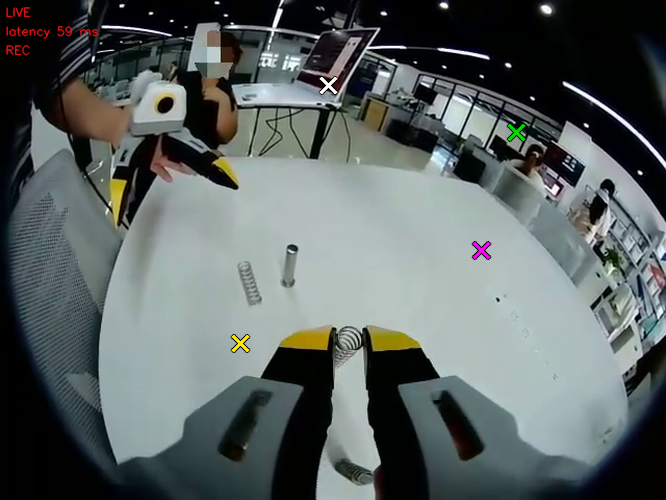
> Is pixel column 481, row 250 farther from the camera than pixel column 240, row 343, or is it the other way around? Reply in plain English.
I think pixel column 481, row 250.
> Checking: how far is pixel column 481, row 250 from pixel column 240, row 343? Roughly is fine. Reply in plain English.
I'd say 55 centimetres.
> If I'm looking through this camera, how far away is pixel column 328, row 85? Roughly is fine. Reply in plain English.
Around 52 centimetres.
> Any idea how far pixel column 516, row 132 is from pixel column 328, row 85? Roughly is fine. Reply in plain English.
approx 537 centimetres
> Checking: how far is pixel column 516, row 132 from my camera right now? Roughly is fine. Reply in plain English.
Its depth is about 343 centimetres.
